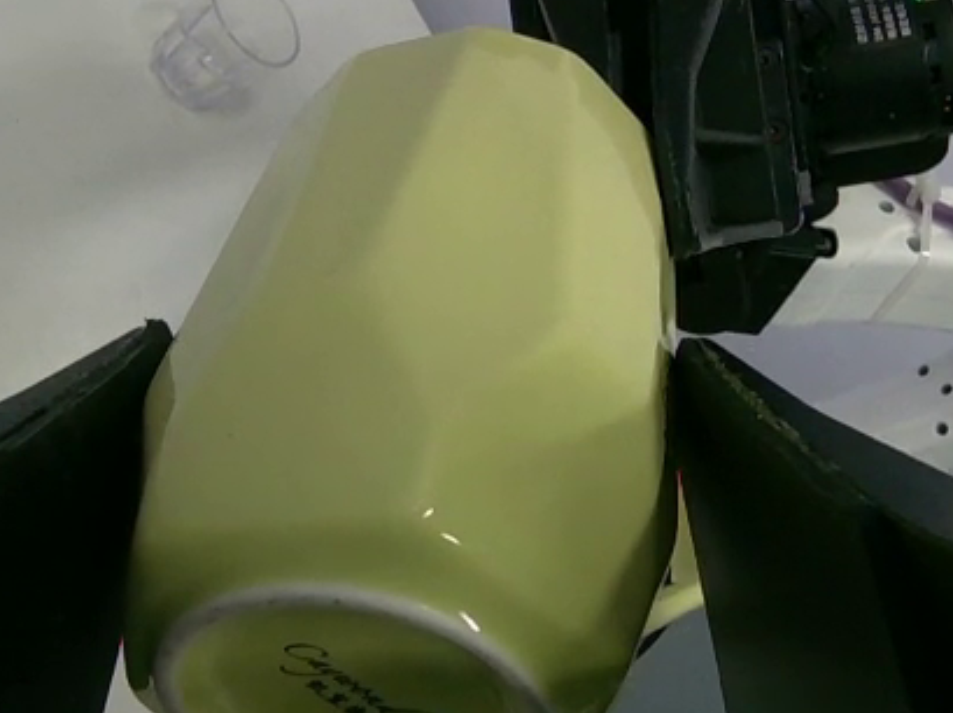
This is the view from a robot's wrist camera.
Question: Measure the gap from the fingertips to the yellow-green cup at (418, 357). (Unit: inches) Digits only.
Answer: 1.7

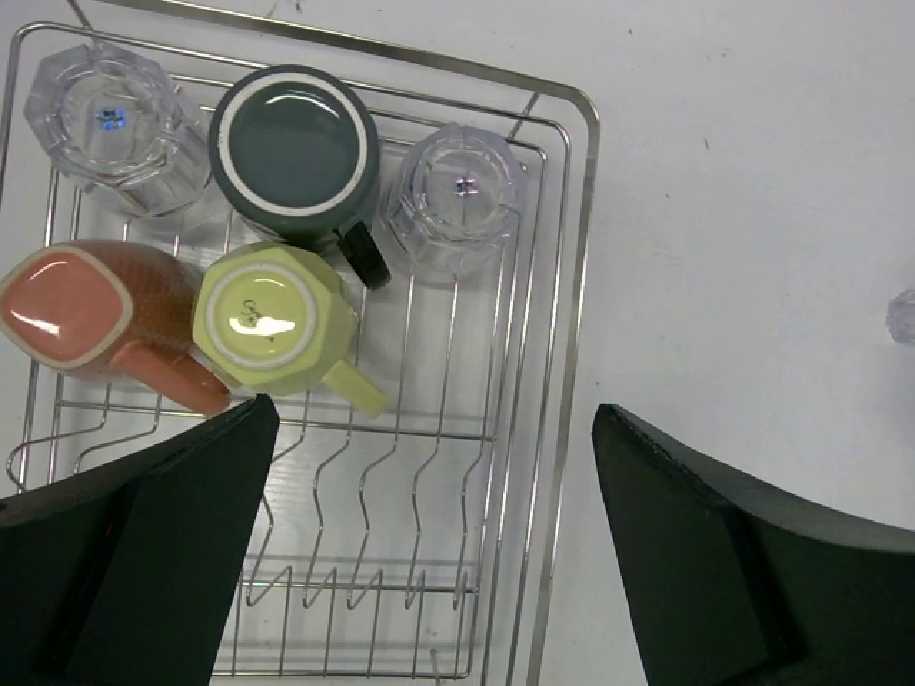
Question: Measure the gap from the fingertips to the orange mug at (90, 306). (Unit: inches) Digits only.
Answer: 7.2

